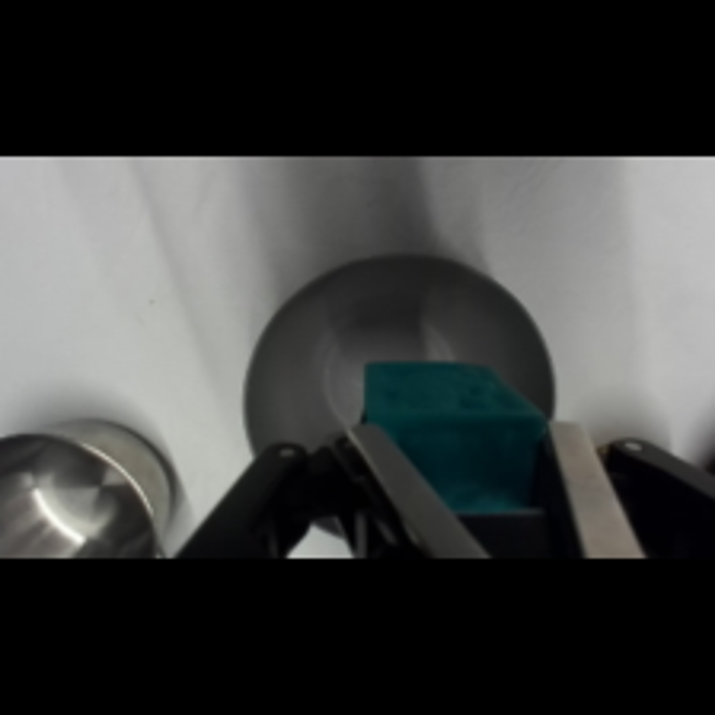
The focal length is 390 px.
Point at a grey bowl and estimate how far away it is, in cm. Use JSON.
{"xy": [295, 359], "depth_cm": 24.9}
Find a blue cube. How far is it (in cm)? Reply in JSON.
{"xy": [451, 435], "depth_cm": 11.5}
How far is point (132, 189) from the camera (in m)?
0.24
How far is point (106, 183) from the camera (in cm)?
24.3
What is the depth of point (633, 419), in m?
0.28
